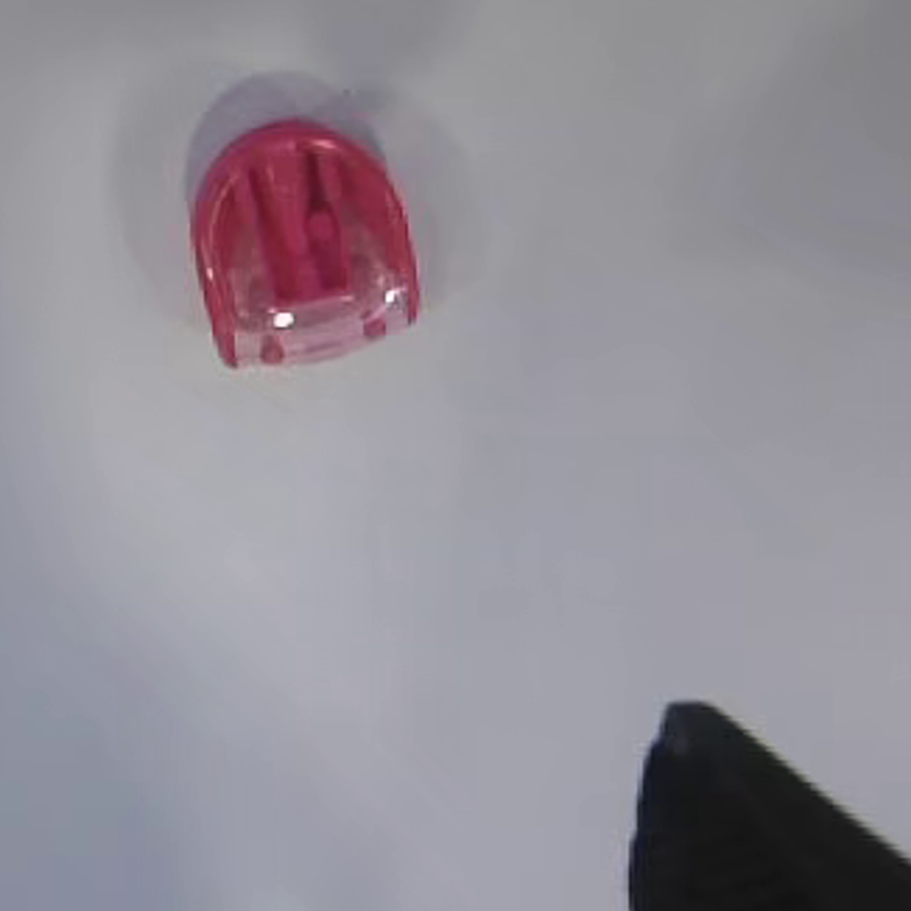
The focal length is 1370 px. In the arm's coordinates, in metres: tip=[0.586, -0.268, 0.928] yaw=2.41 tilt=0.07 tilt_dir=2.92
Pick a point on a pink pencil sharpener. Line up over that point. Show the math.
Pink pencil sharpener: at (300, 222)
Going straight down, the gripper lands at: (230, 336)
Gap right in the image: about 0.012 m
Gap up in the image: about 0.019 m
Image right, in the arm's axes = (cos(yaw), sin(yaw)) = (cos(2.41), sin(2.41)) = (-0.744, 0.668)
Image up, in the arm's axes = (-sin(yaw), cos(yaw)) = (-0.668, -0.744)
Move = gap right * image right + gap up * image up = 0.012 * (-0.744, 0.668) + 0.019 * (-0.668, -0.744) = (-0.022, -0.006) m
Goal = tip + move = (0.586, -0.268) + (-0.022, -0.006) = (0.564, -0.274) m
Length of the move = sqrt((-0.022)^2 + (-0.006)^2) = 0.023 m
Lined up to begin with (within 0.02 m)? 0.023 >= 0.02, so no
